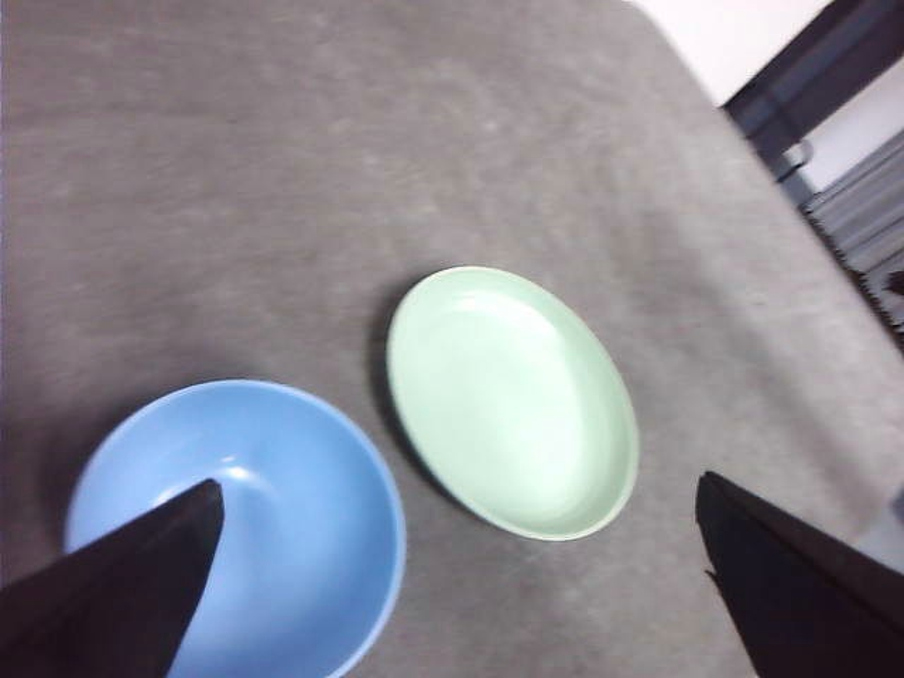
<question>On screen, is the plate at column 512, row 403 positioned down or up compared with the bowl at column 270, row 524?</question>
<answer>up</answer>
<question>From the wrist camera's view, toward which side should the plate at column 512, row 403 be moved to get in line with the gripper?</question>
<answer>left</answer>
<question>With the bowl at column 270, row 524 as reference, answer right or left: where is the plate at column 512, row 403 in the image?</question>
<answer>right</answer>
